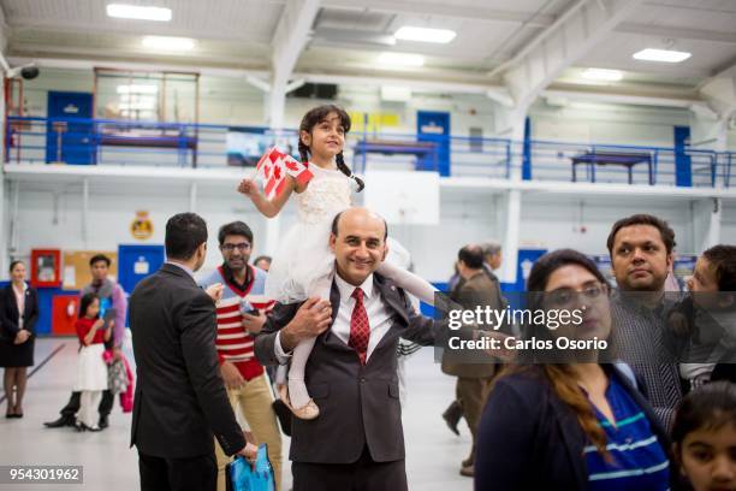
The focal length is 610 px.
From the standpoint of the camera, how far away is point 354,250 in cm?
251

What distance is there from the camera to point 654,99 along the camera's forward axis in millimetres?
18156

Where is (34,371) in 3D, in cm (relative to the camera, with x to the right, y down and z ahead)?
(-597, 225, 1100)

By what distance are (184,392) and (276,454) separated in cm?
142

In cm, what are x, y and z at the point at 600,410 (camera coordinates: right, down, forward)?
(64, 46, 170)

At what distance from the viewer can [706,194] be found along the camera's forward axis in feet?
50.6

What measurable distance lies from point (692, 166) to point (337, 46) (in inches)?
438

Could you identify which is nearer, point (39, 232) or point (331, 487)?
point (331, 487)

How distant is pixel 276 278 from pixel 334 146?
0.79 m

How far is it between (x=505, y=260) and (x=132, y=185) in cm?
1047

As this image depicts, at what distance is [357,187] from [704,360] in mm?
1910

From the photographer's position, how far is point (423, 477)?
5.68 meters

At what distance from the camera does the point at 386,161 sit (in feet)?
58.8

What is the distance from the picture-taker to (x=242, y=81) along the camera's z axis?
59.0 feet

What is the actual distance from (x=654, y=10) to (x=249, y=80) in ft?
32.3

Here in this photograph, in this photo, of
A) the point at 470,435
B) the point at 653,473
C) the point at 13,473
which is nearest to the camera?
the point at 653,473

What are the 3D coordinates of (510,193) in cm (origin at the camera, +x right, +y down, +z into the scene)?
(393, -144, 1694)

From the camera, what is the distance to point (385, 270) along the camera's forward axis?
2818 mm

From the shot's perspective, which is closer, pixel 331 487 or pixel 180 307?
pixel 331 487

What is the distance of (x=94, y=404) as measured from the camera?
7.54 m

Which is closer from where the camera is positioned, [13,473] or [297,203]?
[297,203]

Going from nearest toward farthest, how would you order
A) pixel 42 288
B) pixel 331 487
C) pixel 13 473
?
pixel 331 487 < pixel 13 473 < pixel 42 288

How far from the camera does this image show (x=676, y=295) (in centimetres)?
288
